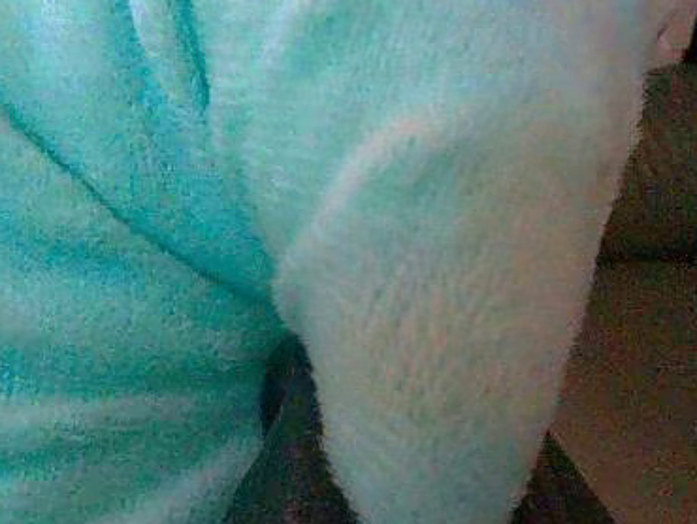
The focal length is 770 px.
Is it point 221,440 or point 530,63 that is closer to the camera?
point 530,63

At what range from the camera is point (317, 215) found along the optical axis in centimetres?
6.7

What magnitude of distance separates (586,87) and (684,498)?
0.582 meters

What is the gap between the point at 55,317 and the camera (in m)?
0.092

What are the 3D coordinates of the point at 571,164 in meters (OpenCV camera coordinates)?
(0.018, -0.008, 0.063)

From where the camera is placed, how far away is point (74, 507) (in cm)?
8.7

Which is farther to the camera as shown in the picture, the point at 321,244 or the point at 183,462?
the point at 183,462

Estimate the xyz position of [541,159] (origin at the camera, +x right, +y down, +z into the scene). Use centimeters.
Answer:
(1.5, -0.8, 6.1)

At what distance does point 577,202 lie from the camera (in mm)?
63

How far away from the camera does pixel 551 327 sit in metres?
0.061

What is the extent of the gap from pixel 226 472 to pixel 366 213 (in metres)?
0.050

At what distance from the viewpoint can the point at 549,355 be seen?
0.199 ft

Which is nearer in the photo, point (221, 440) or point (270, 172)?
point (270, 172)

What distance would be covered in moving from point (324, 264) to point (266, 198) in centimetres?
1.5

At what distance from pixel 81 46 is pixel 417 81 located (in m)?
0.050

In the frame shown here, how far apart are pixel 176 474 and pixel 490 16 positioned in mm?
65

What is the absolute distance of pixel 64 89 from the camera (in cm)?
9.5

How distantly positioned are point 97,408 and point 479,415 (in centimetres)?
5.4

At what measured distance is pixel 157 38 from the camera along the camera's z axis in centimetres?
8.8

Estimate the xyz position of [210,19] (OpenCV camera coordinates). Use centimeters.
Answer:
(-1.5, -2.6, 8.2)

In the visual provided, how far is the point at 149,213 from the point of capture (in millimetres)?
96
